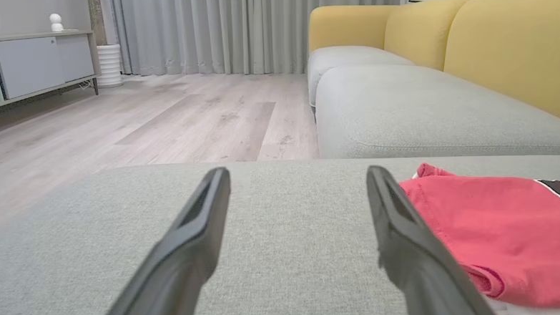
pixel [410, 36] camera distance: 208 cm
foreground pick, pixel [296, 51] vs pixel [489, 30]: Pixel [489, 30]
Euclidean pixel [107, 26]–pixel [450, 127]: 400 cm
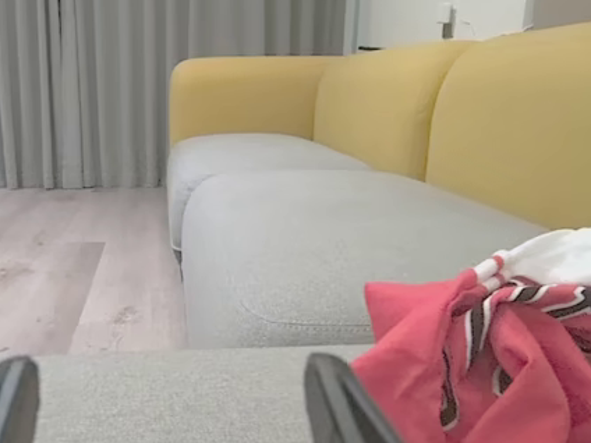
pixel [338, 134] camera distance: 259 cm
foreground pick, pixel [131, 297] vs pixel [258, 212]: Pixel [258, 212]
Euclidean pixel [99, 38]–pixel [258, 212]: 286 cm
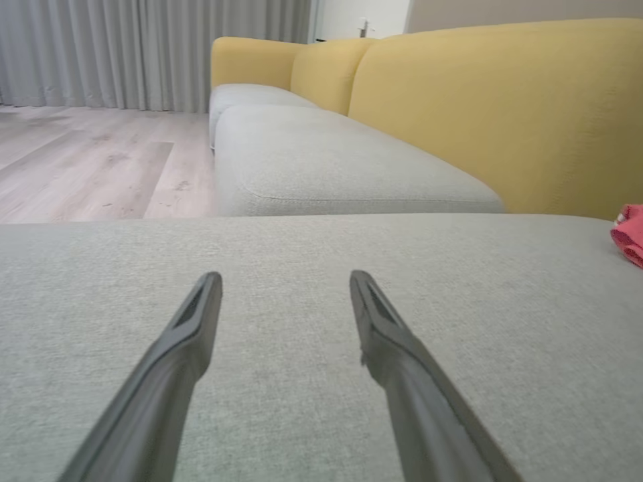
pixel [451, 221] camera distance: 41 cm
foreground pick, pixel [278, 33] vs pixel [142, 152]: Pixel [142, 152]
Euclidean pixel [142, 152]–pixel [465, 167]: 171 cm
